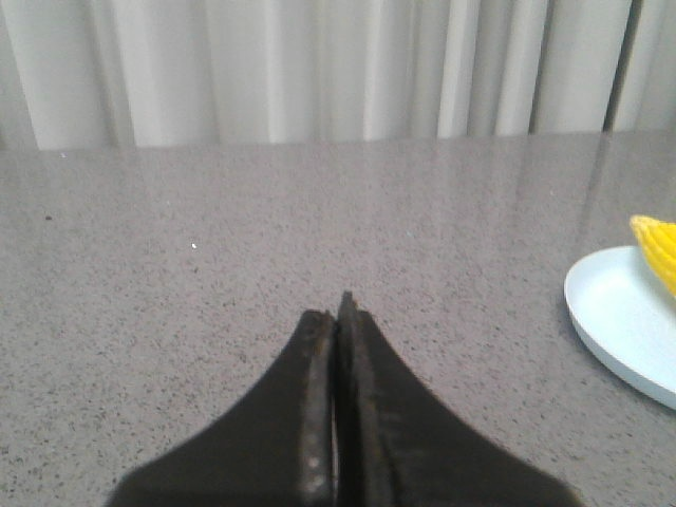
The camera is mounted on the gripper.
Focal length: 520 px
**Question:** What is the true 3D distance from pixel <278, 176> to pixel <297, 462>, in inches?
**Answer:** 22.2

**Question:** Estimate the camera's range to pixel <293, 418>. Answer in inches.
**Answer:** 2.9

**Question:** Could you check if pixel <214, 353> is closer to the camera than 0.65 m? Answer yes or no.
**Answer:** yes

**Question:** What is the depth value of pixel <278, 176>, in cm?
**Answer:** 61.5

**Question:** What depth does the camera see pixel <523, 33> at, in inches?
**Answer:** 27.1

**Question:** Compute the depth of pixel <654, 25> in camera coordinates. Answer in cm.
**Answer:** 69.8

